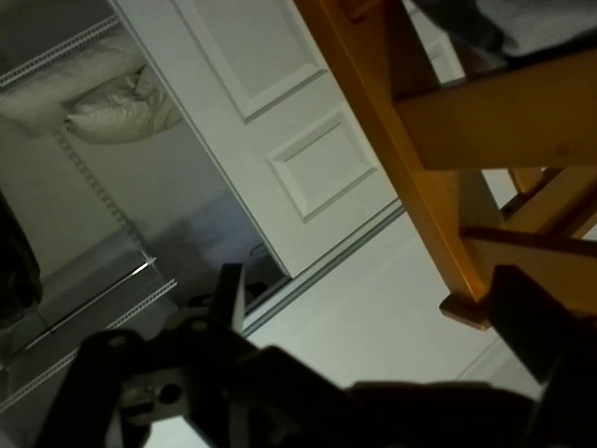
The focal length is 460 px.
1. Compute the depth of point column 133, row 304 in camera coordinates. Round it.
Roughly 5 ft.
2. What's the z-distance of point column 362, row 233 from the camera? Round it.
The depth is 4 ft.
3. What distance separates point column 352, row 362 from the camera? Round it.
Roughly 4 ft from the viewpoint.
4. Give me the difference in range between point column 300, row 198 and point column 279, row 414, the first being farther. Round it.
Depth difference is 4 ft.
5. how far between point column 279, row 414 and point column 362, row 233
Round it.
roughly 4 ft
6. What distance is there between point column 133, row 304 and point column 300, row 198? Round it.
Approximately 2 ft.
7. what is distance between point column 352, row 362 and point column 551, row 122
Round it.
Looks like 4 ft.
